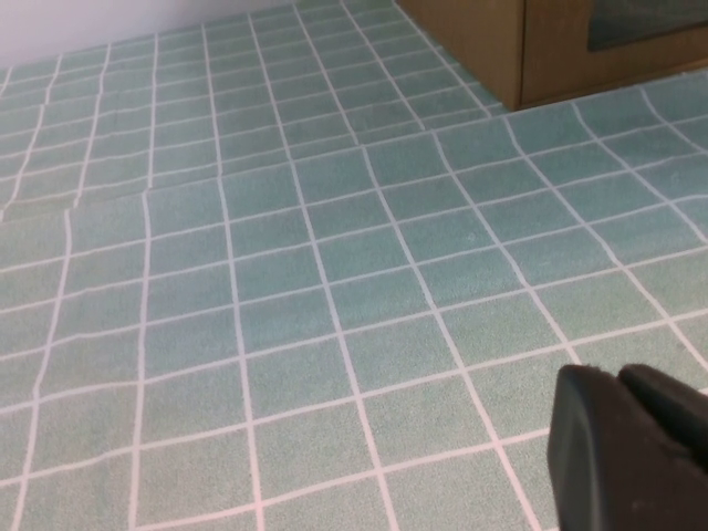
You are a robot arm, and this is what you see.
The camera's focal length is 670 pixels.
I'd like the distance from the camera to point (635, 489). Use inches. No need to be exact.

That's 3 in.

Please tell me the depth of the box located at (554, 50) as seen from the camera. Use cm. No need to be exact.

I'd say 45 cm.

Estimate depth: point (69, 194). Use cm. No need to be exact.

Approximately 48 cm.

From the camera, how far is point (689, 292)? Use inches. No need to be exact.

Point (689, 292) sits about 13 in away.

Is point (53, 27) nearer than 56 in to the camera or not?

Yes

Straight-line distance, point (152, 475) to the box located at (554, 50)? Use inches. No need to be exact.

Around 14 in.

